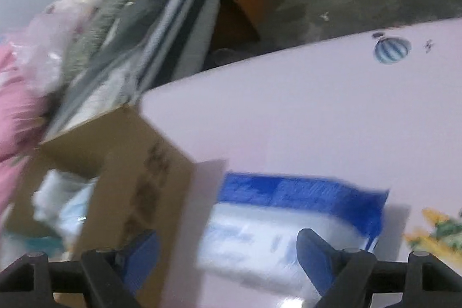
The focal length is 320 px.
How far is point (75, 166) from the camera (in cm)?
39.4
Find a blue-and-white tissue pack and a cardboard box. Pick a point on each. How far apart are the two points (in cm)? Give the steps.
Blue-and-white tissue pack: at (259, 213), depth: about 20.0 cm
Cardboard box: at (145, 174), depth: about 27.6 cm
Gap across the image: about 9.7 cm
Depth gap = 27.6 - 20.0 = 7.6 cm
Straight-line distance = sqrt(gap across the image^2 + depth gap^2) = sqrt(9.7^2 + 7.6^2) = 12.3 cm
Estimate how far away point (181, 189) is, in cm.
31.9
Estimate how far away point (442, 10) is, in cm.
78.9
